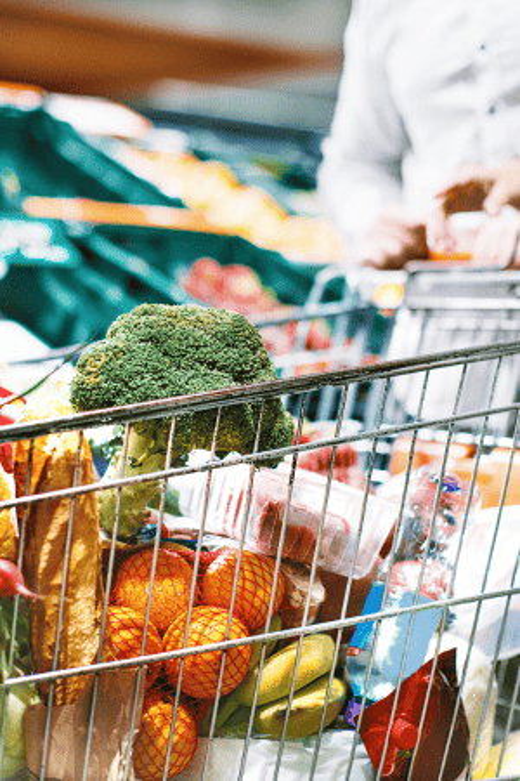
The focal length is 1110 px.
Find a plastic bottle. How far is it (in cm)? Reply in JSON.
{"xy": [404, 590], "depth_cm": 107.9}
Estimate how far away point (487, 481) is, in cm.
127.9
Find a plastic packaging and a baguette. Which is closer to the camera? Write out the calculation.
Plastic packaging: at (293, 514), depth ~ 102.0 cm
Baguette: at (52, 552), depth ~ 87.3 cm
Depths: 87.3 < 102.0
Closer: baguette
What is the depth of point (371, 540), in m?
1.045
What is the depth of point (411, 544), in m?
1.121
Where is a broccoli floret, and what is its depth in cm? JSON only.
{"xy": [177, 372], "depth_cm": 93.0}
